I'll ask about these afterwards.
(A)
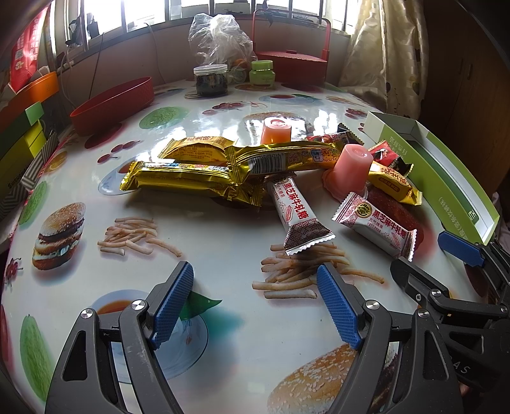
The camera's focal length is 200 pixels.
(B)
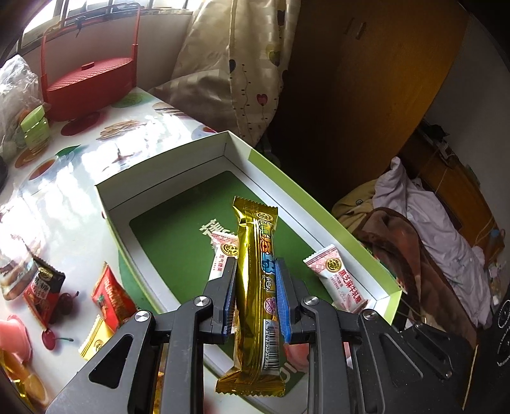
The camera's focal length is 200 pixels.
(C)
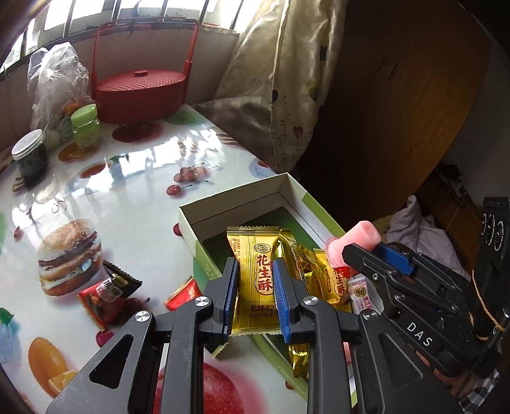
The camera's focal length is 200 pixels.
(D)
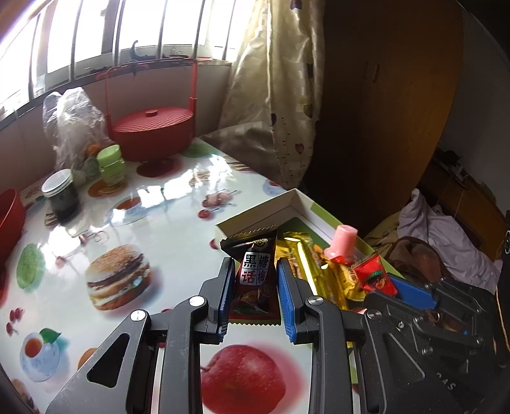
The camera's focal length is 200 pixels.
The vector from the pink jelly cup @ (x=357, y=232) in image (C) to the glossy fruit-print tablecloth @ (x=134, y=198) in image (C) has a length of 9.2 inches.
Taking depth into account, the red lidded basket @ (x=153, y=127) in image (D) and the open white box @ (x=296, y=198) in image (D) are 12.4 inches apart.
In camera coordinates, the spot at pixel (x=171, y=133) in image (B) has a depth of 9.0 inches.
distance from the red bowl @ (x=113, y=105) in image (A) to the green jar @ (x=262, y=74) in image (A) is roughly 12.2 inches
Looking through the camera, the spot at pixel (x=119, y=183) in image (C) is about 8.0 inches away.
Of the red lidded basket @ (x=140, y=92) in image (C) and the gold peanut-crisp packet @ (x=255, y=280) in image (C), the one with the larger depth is the red lidded basket.
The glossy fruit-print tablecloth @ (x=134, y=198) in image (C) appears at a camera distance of 7.8 inches.
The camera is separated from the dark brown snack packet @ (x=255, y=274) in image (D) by 4.2 inches.
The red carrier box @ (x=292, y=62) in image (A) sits 14.5 inches from the camera.
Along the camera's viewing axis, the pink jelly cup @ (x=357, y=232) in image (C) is 5.7 inches out.
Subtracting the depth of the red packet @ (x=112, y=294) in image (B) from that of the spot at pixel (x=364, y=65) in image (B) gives 15.3 inches.
